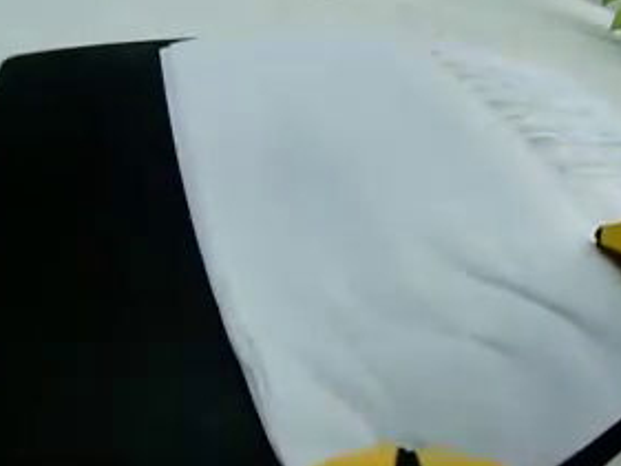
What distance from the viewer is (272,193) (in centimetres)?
19.3

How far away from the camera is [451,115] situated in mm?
266

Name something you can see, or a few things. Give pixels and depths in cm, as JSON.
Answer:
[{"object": "black cover", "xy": [54, 347], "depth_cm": 12.8}, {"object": "blank page", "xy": [396, 237], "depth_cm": 18.3}]

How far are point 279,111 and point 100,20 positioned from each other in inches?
7.46

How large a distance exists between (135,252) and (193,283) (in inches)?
1.01

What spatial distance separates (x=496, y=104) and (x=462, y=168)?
0.324 feet

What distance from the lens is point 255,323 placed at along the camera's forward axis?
14.6cm

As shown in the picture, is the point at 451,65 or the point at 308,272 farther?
the point at 451,65

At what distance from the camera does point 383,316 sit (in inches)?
6.10

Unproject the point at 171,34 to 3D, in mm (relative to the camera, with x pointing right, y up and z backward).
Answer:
(-104, 138, -301)

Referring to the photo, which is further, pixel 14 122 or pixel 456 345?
pixel 14 122

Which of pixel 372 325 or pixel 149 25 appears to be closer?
pixel 372 325

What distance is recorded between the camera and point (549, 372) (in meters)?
0.144

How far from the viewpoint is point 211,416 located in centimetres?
12.3

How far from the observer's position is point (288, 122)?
235 mm

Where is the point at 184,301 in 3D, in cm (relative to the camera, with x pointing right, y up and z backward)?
(-4.2, -2.2, -15.0)

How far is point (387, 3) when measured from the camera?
458 mm

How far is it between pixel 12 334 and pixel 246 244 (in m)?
0.091
